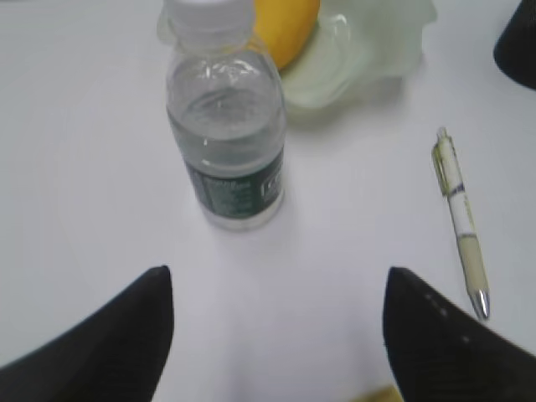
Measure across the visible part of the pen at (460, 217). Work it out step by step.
Real size: about 14.0 cm
Endpoints: (438, 132), (486, 318)
Size in pixels = sqrt((486 - 438)^2 + (318 - 132)^2) = 192 px
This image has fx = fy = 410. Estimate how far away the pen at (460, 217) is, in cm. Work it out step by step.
Distance from the camera = focal length * real size / size in pixels = 410 * 14.0 / 192 = 29.9 cm
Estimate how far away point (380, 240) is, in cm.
27.5
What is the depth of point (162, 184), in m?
0.297
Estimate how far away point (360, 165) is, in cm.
30.6
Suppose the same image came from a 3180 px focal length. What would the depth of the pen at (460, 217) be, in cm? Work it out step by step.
Distance from the camera = focal length * real size / size in pixels = 3180 * 14.0 / 192 = 231.9 cm
